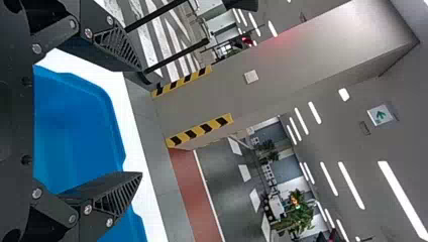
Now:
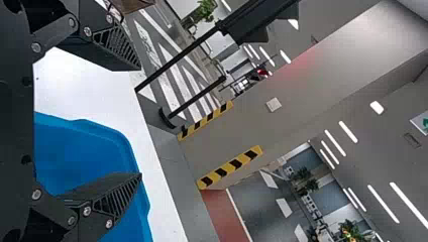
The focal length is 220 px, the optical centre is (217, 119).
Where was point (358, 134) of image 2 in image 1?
[323, 116]
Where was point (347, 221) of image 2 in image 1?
[297, 190]
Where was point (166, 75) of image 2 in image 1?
[146, 26]
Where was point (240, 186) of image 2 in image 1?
[207, 149]
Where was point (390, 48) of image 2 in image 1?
[367, 41]
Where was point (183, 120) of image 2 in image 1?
[159, 77]
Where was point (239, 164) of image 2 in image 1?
[209, 129]
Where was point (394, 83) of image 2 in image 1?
[362, 74]
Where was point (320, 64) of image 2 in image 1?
[302, 44]
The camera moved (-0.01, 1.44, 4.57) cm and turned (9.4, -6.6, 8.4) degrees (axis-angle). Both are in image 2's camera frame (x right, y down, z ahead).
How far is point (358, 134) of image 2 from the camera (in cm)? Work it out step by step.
In image 1: (323, 116)
Lens distortion: small
With the camera's turn undone = (323, 116) rotated by (-9.4, 6.6, -8.4) degrees = (358, 135)
Shift in y = 135 - 134 = 1 px, too small to triangulate
Depth by eye ~ 524.2 cm
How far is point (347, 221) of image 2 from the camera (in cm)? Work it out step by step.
In image 1: (297, 190)
Lens distortion: small
With the camera's turn undone = (297, 190) rotated by (-9.4, 6.6, -8.4) degrees = (348, 221)
Shift in x = 348 - 347 = 1 px, too small to triangulate
Depth by eye ~ 909.7 cm
